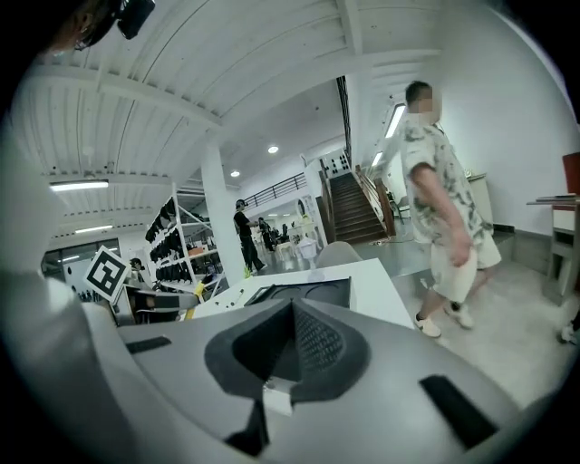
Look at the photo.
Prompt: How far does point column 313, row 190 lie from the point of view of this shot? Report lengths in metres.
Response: 3.30

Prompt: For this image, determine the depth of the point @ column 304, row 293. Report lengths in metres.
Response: 0.34

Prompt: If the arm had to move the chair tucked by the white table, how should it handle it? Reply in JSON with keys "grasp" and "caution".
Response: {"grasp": "hold the top edge of the backrest and pull it slowly away from the table", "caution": "wait until people nearby are clear and avoid knocking the table"}

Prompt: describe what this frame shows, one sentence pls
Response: A fisheye view over a grey gripper body facing a white table in a large white room, with a person in a patterned shirt and light shorts walking by on the right, and a staircase, shelving and other people in the background.

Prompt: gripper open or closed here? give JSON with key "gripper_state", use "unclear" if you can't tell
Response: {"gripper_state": "unclear"}

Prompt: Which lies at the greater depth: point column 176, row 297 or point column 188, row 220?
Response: point column 188, row 220

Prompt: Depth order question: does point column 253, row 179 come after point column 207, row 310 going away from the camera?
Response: Yes

